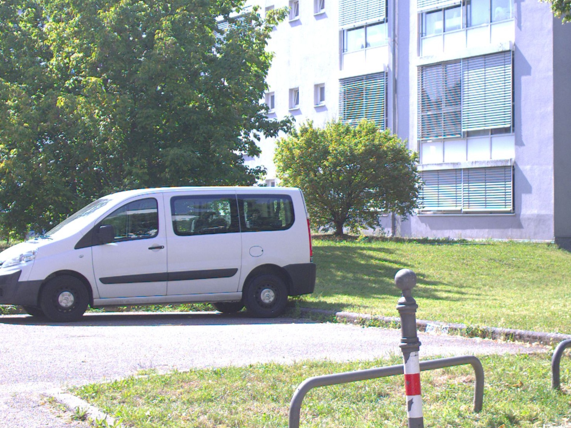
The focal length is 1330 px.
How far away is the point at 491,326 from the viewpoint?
15190mm

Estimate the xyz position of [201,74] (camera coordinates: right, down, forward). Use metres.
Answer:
(-1.84, -3.03, 29.06)

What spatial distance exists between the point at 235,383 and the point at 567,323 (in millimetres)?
7342

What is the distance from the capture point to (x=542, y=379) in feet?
33.9

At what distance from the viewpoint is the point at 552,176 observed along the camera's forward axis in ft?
113

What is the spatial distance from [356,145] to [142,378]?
2402 cm

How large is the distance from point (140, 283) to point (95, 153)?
8664 millimetres

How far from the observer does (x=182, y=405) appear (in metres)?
9.20

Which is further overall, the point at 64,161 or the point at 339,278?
the point at 64,161

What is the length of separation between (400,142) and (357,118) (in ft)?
24.7

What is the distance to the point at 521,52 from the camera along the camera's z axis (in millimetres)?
35505

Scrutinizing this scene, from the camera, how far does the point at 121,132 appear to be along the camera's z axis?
1052 inches

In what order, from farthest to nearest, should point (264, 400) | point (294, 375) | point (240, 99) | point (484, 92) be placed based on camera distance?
point (484, 92), point (240, 99), point (294, 375), point (264, 400)

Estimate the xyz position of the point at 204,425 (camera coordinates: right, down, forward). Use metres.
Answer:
(-0.51, 1.32, 8.36)

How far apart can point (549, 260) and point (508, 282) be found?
157 inches

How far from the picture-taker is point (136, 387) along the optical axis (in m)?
9.86

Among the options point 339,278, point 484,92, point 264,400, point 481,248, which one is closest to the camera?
point 264,400

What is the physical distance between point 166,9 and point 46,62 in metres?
3.15

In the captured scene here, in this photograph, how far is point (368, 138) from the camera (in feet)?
115

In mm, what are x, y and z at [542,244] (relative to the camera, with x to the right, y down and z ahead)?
(6396, 758, 33041)

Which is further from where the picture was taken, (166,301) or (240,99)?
(240,99)

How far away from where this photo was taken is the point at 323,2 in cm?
4461

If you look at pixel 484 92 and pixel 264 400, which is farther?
pixel 484 92
